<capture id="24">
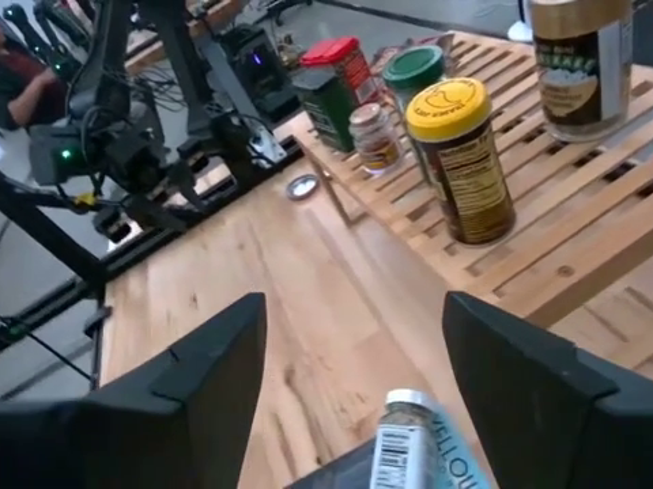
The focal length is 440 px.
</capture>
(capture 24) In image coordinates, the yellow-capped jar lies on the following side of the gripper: right.
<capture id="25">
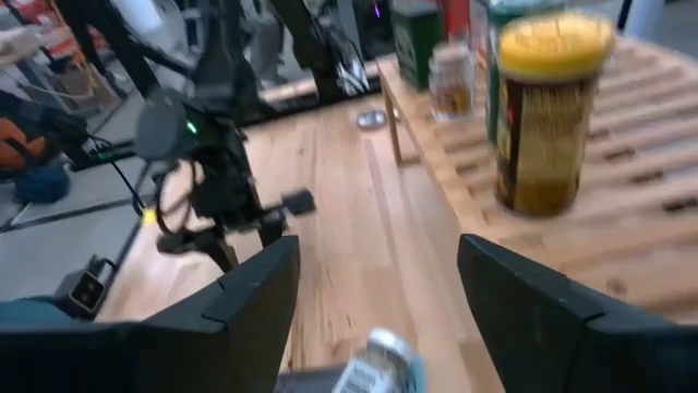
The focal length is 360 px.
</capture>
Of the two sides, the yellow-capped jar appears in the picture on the right.
